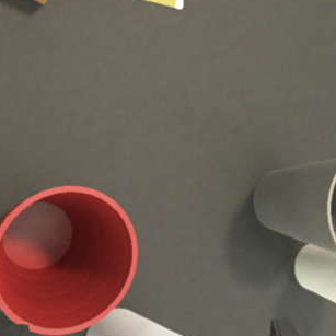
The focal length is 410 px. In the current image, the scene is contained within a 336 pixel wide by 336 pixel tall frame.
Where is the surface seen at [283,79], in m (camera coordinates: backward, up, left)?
(-0.424, 0.093, -0.121)

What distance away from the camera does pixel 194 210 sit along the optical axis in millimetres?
374

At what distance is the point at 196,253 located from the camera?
375mm

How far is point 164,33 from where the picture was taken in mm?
362

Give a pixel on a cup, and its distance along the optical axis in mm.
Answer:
[62, 259], 312 mm

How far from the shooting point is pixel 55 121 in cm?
31.9

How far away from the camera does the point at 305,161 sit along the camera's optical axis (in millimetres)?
437

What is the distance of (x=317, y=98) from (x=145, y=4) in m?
0.22

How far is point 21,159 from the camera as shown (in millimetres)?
308

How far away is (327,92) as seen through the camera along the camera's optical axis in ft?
1.49

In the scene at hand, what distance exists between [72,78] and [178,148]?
109 mm

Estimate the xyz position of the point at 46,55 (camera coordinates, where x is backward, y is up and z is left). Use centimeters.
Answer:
(-31.6, 8.7, 9.3)

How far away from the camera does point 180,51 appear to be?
36.9cm
